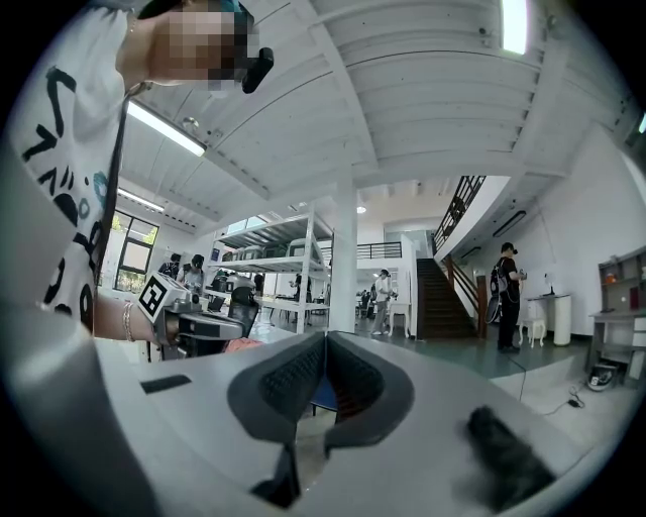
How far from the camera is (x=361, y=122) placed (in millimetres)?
1196

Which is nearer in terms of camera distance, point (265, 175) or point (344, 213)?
point (344, 213)

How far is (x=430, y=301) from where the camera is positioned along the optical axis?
371.7 centimetres

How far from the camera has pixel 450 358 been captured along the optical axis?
157.6 cm

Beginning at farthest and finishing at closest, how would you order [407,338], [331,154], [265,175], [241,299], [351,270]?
[407,338], [265,175], [331,154], [351,270], [241,299]

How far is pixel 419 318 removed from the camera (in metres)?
2.793

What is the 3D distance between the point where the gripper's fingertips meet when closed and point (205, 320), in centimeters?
20.9

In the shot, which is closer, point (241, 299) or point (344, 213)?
point (241, 299)

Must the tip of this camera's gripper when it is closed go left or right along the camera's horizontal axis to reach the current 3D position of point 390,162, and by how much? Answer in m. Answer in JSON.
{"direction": "right", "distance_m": 0.850}

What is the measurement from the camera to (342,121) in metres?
1.361

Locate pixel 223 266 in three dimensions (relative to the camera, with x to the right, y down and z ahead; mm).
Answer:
(-1470, 98, 1958)

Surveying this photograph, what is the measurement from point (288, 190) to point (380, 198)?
652.1 cm

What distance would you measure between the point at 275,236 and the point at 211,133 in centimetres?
167.3

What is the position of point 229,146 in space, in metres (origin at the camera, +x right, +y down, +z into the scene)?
(-1.342, -1.562, 1.638)

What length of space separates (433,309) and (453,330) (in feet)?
2.672

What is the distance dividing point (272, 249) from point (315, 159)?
1.415 m

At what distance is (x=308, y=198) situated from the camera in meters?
2.422

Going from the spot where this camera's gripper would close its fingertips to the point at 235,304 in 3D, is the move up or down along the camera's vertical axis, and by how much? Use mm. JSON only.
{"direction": "down", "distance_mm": 420}

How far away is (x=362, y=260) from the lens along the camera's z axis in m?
7.284

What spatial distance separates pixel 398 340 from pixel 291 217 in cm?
304.2

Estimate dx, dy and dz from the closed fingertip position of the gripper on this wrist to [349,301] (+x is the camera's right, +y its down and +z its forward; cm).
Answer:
(25.0, 38.4, 143.7)

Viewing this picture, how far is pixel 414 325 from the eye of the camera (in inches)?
111.41

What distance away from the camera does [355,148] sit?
1.718 m

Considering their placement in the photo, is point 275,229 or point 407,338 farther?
point 407,338

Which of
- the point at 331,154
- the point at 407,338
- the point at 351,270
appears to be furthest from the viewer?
the point at 407,338

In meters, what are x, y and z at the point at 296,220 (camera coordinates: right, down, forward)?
(-0.308, -0.397, 1.535)

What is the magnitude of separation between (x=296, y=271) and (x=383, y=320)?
258.9cm
